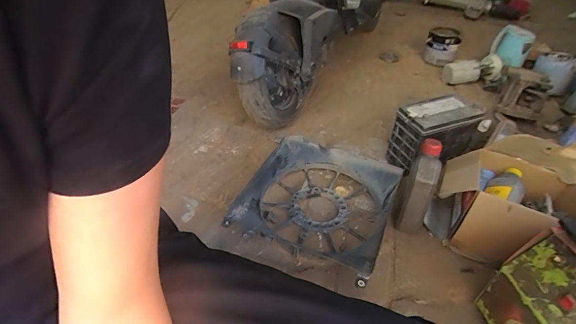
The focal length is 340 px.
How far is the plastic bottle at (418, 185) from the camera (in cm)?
84.7
